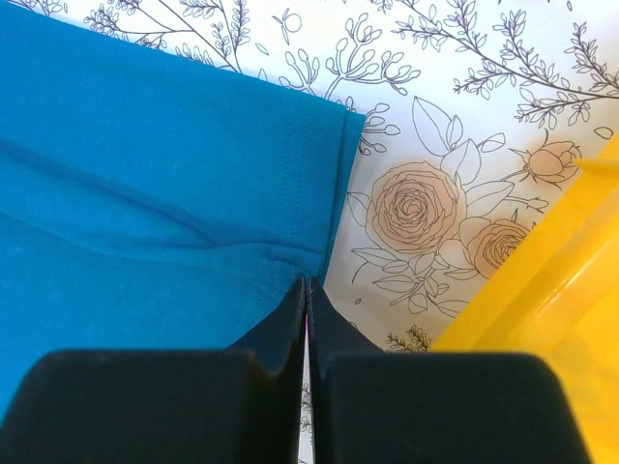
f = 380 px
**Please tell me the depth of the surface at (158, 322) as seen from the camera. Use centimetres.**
About 18.8cm.

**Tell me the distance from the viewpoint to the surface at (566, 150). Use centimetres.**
14.6cm.

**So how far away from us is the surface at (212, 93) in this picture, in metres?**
Around 0.158m.

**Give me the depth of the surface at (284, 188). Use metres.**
Its depth is about 0.164m.

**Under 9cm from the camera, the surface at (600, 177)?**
No

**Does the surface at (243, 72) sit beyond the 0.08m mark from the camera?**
Yes

